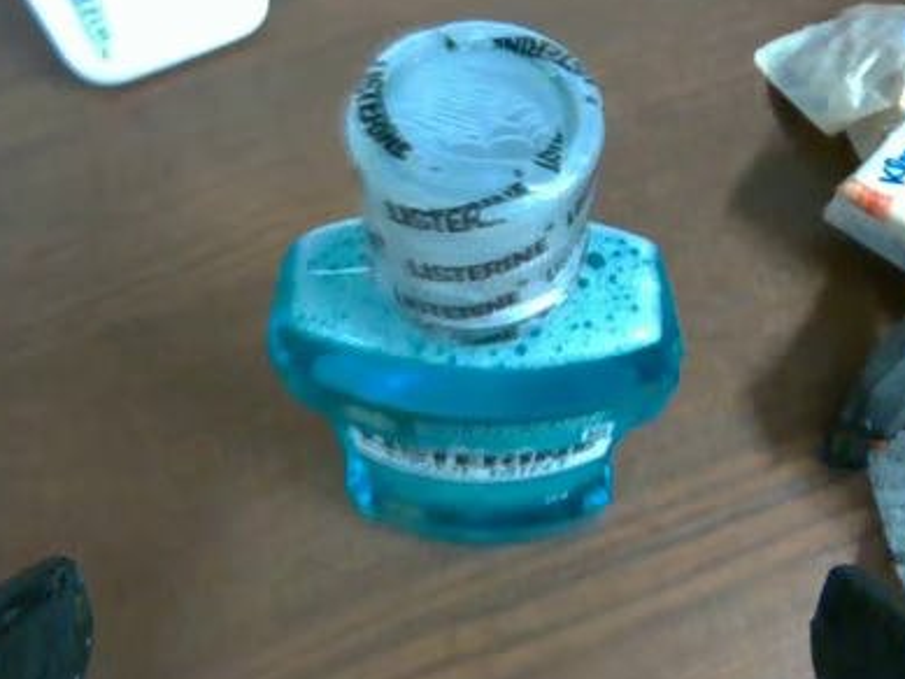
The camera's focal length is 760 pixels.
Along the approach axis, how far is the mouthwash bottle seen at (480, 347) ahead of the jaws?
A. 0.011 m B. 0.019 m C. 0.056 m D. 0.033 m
D
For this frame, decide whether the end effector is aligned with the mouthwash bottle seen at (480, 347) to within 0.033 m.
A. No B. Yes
B
